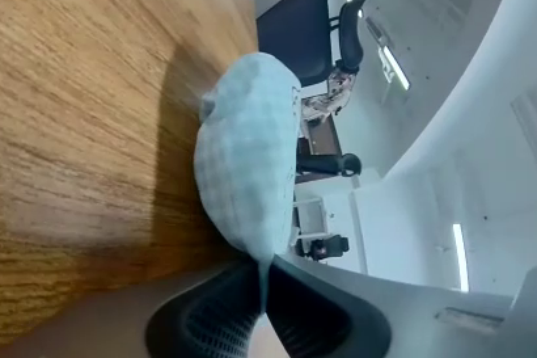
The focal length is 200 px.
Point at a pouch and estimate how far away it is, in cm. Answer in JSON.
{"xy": [245, 158], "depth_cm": 10.8}
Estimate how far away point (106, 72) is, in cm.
6.7
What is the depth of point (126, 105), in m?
0.077
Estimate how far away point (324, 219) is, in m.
4.020
